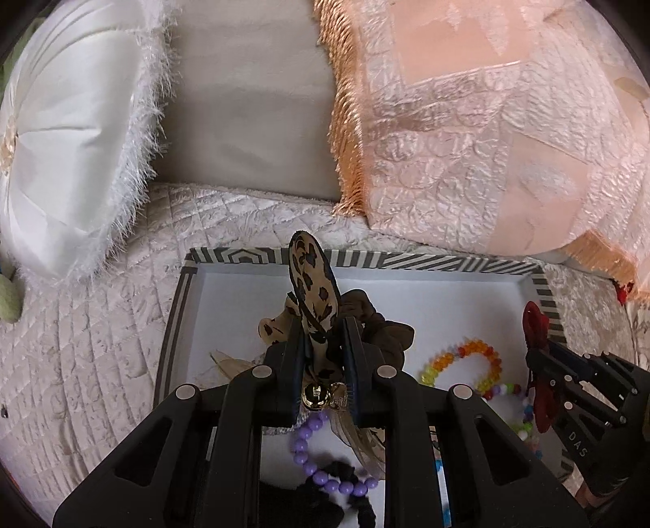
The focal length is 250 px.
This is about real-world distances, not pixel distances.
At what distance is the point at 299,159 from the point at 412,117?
0.132 meters

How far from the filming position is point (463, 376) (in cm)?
16.0

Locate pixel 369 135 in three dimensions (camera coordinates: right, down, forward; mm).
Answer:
(37, -102, 173)

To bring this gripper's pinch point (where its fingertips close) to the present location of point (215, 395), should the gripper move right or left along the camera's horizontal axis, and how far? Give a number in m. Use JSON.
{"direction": "left", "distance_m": 0.035}

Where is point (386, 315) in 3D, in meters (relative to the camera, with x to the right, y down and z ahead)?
(0.050, 0.038, 0.186)

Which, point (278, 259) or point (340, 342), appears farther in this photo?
point (278, 259)

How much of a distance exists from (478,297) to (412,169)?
0.131m

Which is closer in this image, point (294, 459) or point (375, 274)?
point (294, 459)

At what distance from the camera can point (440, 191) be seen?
8.34 inches

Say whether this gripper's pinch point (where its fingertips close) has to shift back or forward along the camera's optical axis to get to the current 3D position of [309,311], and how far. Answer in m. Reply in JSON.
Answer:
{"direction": "back", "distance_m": 0.026}

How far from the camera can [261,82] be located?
0.617ft

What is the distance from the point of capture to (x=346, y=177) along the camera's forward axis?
0.216m

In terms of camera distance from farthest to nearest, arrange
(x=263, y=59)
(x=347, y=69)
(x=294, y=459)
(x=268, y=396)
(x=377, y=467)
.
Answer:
(x=263, y=59), (x=347, y=69), (x=294, y=459), (x=377, y=467), (x=268, y=396)

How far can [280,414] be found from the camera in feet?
0.209

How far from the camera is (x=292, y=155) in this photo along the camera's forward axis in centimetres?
24.7

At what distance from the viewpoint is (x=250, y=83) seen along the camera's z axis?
189 mm

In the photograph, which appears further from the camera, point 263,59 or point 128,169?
point 263,59

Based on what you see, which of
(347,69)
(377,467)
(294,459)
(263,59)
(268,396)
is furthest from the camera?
(263,59)

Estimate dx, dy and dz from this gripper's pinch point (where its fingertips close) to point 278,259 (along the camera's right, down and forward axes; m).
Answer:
(-0.031, -0.040, 0.052)

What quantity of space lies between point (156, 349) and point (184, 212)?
160 mm

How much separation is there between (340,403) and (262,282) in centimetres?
11.4

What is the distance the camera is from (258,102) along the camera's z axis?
8.07 inches

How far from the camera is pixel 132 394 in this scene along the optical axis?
13.8cm

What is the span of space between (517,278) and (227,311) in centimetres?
27.6

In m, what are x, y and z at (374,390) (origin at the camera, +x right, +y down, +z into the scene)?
(0.017, 0.039, 0.072)

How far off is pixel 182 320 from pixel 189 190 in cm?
20.3

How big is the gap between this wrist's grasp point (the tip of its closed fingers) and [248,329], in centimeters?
6.9
